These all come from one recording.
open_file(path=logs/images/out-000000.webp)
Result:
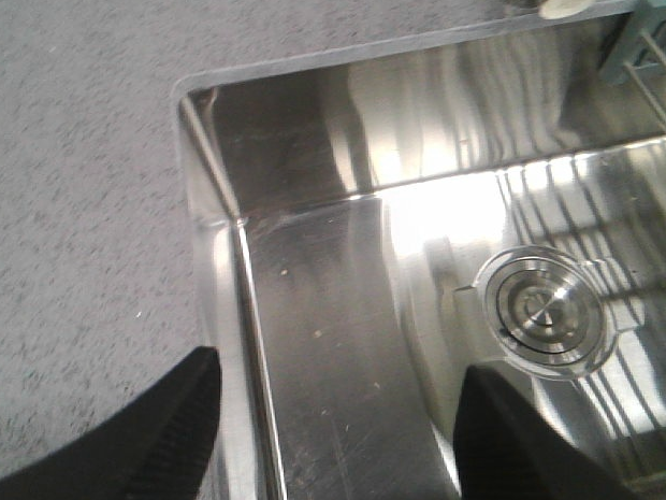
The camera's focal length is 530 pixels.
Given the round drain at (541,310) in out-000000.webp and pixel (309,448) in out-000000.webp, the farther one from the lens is the round drain at (541,310) in out-000000.webp.
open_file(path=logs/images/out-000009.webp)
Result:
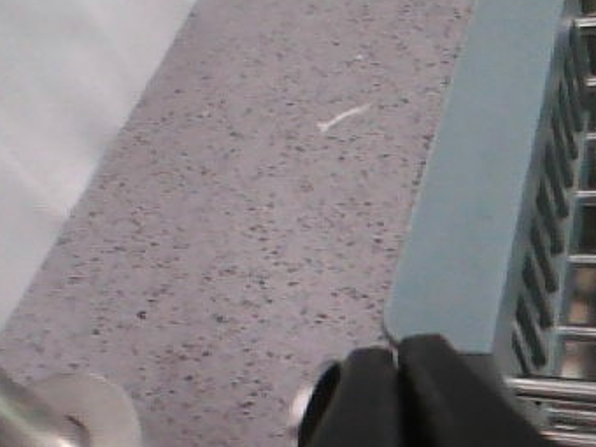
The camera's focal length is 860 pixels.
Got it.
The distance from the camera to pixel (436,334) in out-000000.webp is 52 cm.
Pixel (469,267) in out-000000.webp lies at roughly 55 cm from the camera.
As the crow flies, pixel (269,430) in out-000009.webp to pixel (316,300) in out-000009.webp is 5 cm.
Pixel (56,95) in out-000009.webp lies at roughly 39 cm from the camera.
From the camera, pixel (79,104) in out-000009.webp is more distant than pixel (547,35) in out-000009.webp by 8 cm.
